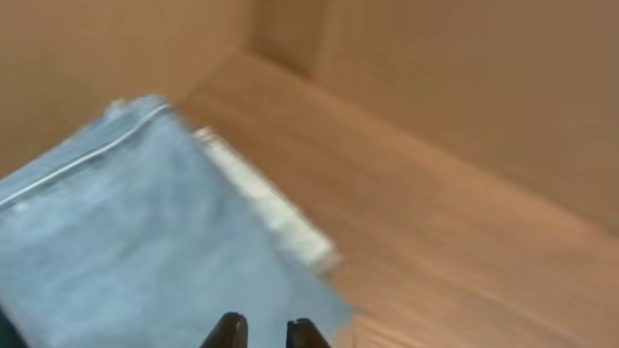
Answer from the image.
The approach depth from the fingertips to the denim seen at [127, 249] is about 190 mm.
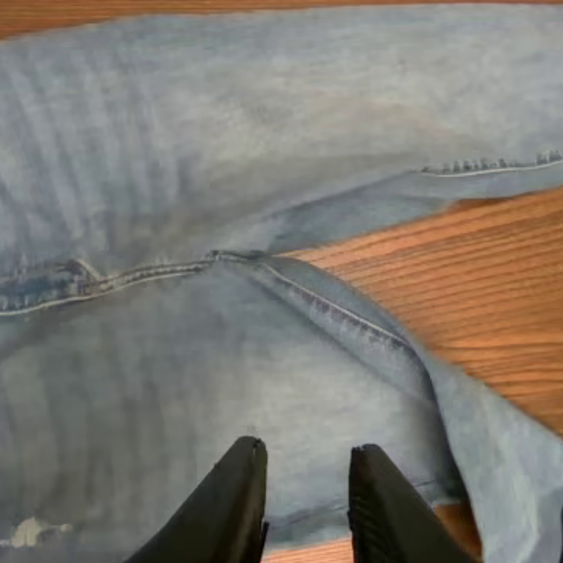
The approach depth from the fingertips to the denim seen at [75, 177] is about 291 mm.
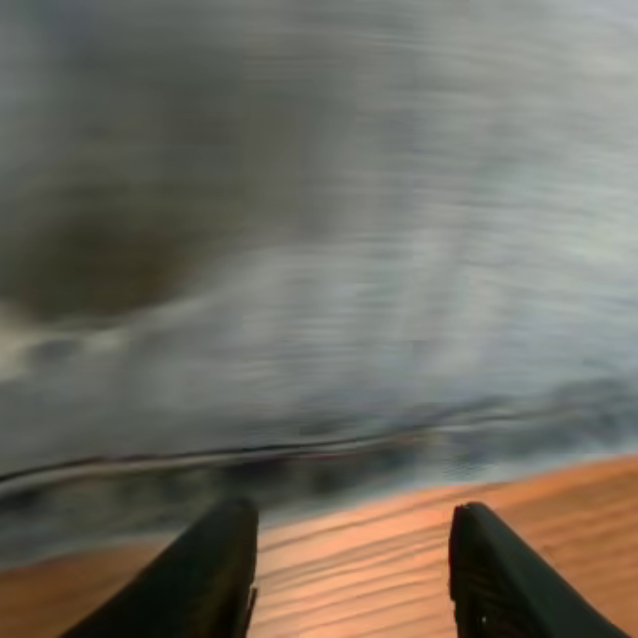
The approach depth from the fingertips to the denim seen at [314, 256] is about 71 mm.
